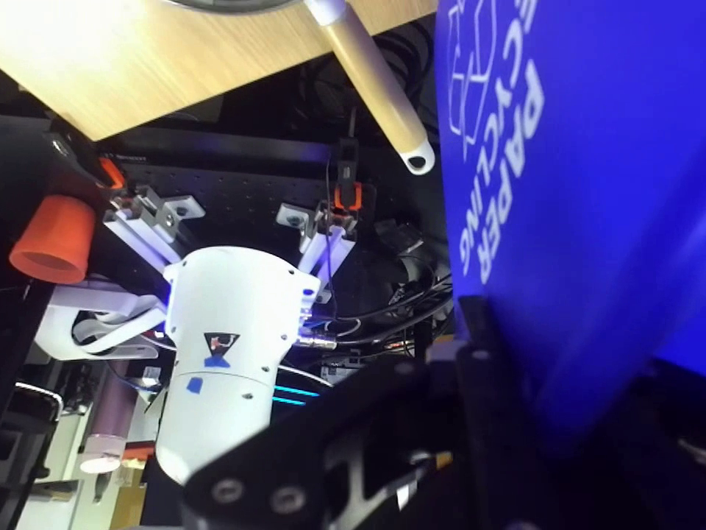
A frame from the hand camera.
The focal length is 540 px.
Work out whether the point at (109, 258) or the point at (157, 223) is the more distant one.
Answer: point at (109, 258)
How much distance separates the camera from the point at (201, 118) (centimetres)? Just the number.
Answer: 53.1
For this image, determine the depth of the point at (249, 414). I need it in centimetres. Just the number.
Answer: 54.3
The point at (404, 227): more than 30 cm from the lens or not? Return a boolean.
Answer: True
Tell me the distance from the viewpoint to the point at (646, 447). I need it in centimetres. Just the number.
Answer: 8.4
